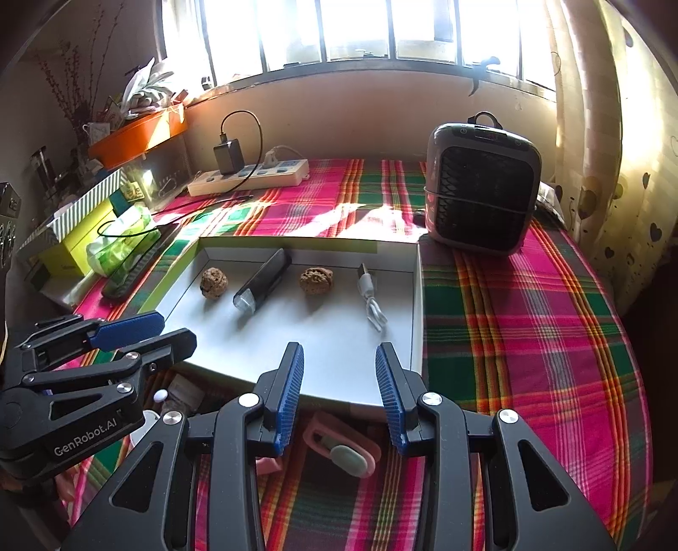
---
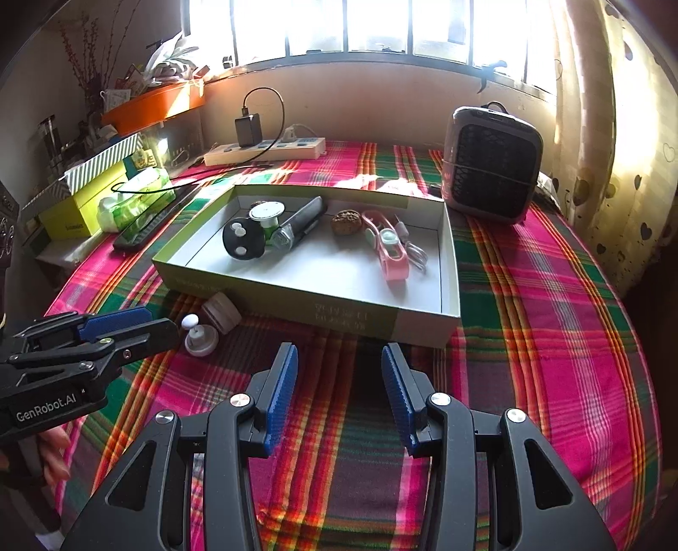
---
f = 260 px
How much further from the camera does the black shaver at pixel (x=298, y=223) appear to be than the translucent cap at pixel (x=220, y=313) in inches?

roughly 2.7 inches

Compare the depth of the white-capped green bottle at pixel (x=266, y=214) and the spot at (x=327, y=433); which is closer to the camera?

the spot at (x=327, y=433)

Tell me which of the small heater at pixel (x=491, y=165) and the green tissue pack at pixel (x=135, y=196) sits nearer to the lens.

the small heater

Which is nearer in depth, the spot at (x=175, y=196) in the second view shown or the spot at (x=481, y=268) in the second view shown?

the spot at (x=481, y=268) in the second view shown

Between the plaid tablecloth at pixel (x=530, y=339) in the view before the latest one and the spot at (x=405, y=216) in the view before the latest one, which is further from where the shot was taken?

the spot at (x=405, y=216) in the view before the latest one

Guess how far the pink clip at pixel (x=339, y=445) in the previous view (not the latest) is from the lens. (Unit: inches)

roughly 4.9 inches

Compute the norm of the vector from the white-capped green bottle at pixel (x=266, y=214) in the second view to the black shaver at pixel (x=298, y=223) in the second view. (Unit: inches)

roughly 1.3 inches

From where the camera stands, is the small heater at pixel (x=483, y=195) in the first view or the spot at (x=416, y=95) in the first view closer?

the small heater at pixel (x=483, y=195) in the first view

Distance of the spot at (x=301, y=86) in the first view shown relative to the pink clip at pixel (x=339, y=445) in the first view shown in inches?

roughly 23.6 inches

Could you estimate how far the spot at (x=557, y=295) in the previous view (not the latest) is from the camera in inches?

roughly 8.1 inches

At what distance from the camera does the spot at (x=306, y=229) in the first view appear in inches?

roughly 12.5 inches

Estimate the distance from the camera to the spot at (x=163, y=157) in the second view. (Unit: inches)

roughly 17.9 inches

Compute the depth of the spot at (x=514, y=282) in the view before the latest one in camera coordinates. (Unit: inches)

roughly 8.9 inches

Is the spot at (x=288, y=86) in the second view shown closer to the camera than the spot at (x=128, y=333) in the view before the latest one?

nope

